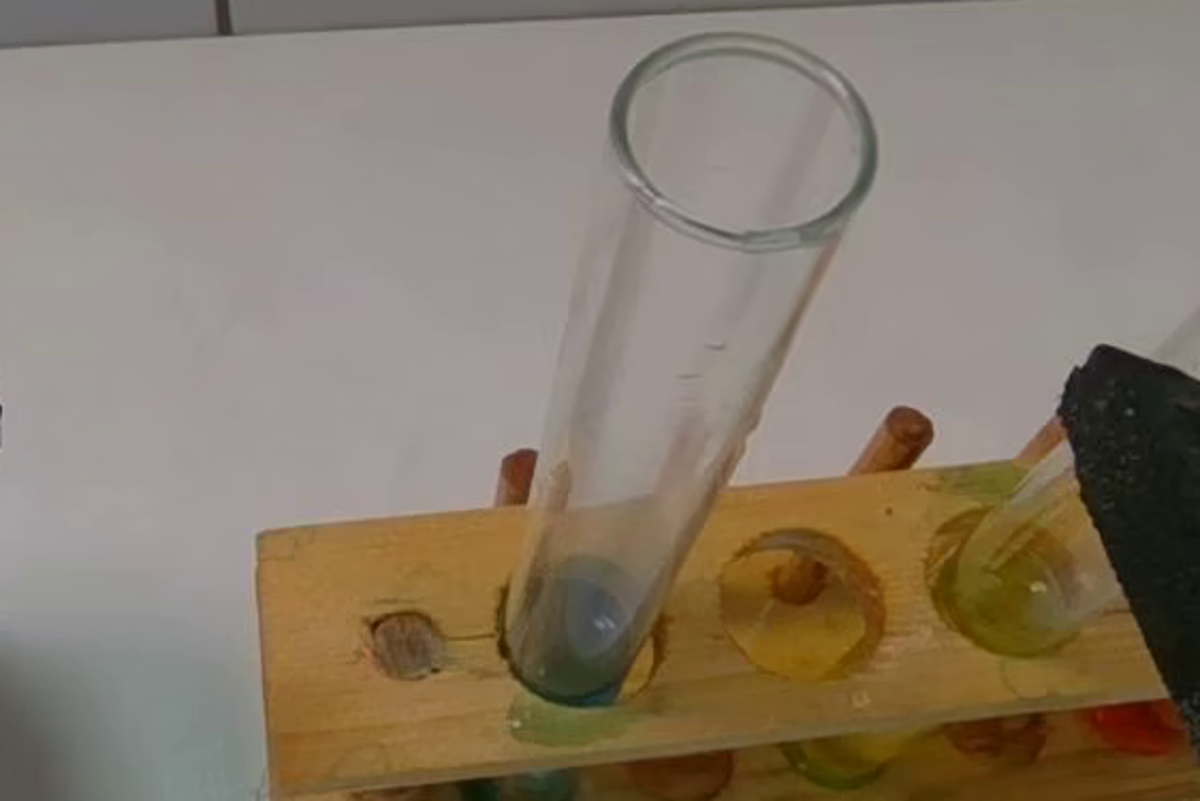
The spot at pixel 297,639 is 8.9 cm above the tabletop.
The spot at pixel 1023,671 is 8.9 cm above the tabletop.
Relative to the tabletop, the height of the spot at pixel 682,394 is 16.3 cm.
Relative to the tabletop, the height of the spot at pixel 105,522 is 0.0 cm.
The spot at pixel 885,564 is 9.0 cm above the tabletop.
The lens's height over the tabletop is 25.7 cm.
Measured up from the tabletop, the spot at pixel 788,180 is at 17.7 cm.
